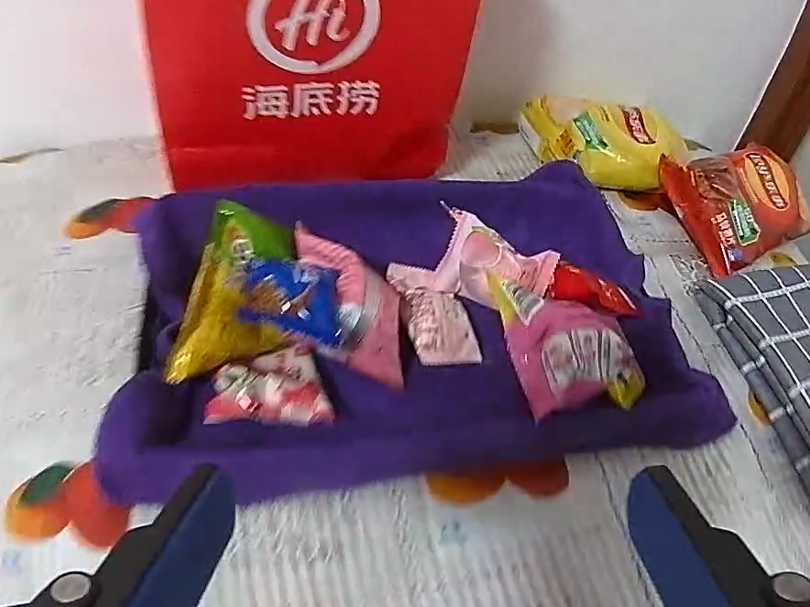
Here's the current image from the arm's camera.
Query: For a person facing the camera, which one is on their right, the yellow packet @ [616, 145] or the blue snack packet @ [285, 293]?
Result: the blue snack packet
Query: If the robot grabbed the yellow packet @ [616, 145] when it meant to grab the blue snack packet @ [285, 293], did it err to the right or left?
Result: right
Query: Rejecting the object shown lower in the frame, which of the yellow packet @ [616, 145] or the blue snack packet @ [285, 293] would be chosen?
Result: the yellow packet
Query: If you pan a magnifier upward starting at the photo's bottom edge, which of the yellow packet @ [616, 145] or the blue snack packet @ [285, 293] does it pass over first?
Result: the blue snack packet
